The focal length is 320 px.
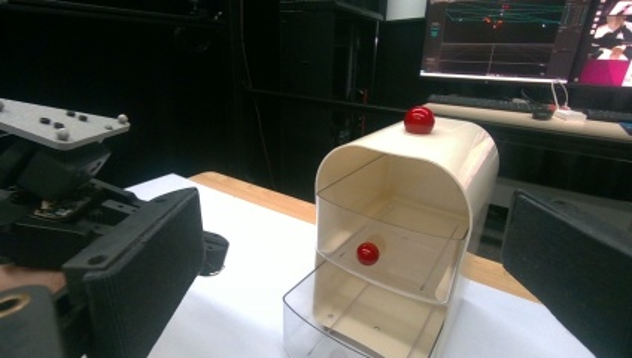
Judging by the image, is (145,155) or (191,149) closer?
(145,155)

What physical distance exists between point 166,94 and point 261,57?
0.533 metres

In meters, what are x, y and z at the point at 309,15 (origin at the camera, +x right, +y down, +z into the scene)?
(-0.033, -0.828, 1.622)

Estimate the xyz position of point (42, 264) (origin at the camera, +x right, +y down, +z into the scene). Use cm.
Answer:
(-15.8, 4.9, 18.5)

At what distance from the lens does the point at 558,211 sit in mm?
74

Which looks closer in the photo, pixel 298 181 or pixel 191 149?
pixel 191 149

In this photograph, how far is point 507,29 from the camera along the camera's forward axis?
134.5 centimetres

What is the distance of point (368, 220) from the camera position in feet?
0.807

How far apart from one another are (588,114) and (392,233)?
1347 millimetres

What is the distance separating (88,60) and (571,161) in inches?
86.60

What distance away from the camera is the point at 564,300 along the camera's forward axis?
0.072 m

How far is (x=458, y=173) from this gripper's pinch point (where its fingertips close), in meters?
0.138

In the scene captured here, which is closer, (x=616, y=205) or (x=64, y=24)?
(x=64, y=24)

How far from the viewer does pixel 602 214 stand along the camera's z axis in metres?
1.380

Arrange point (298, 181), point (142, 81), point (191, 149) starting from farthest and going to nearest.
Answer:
point (298, 181) → point (191, 149) → point (142, 81)

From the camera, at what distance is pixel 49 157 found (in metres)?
0.175

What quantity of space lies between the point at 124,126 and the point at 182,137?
4.642 ft

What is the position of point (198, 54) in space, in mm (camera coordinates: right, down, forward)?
(-541, -582, 1491)

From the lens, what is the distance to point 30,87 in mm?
1007

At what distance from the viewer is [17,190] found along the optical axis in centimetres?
18.7

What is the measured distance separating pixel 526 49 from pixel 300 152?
46.58 inches

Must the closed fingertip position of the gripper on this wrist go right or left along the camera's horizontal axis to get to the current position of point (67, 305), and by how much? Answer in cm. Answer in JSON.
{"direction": "left", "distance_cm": 5.2}

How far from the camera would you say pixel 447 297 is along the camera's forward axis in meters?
0.239

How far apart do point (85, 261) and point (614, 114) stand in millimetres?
1601

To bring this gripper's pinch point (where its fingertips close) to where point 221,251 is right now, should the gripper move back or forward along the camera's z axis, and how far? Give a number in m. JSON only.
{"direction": "forward", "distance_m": 0.112}

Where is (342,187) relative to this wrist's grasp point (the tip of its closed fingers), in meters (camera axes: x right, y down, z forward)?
(0.016, -0.002, 0.202)

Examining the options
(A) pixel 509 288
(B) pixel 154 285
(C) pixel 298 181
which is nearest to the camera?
(B) pixel 154 285
